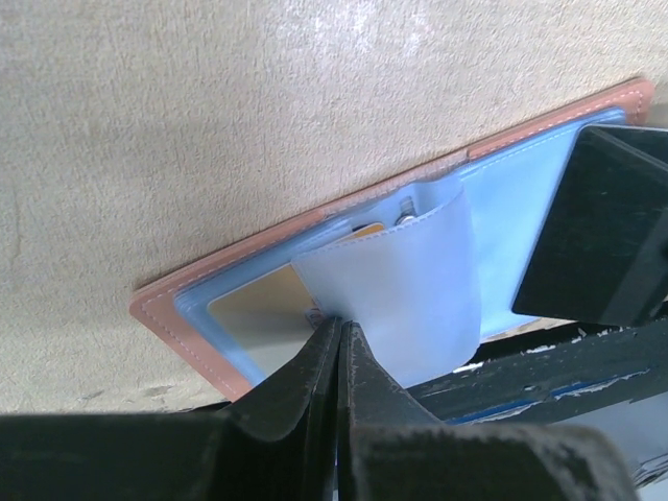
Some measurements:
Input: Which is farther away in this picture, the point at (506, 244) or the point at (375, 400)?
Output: the point at (506, 244)
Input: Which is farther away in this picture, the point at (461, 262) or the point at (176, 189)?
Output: the point at (461, 262)
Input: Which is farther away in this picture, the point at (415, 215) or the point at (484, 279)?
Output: the point at (484, 279)
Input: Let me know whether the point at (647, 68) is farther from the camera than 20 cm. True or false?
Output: false
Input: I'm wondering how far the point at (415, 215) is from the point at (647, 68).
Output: 7.7 cm
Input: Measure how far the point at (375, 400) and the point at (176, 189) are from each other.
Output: 6.6 cm
